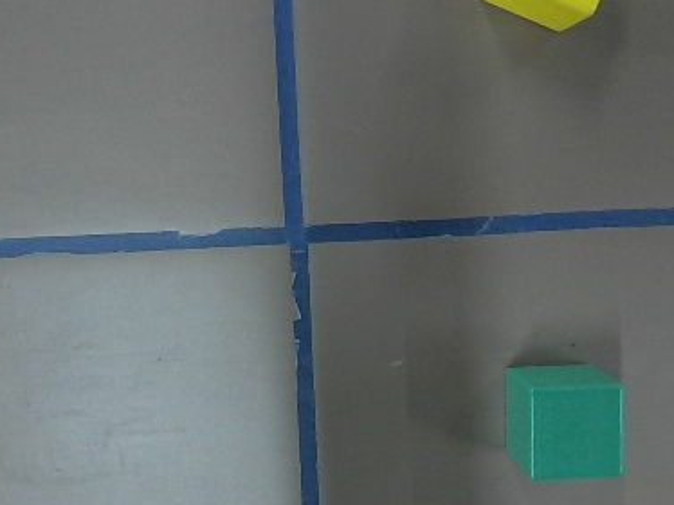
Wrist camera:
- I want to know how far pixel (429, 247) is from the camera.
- It's roughly 0.455 m from the lens.
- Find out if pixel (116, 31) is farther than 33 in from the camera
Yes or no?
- no
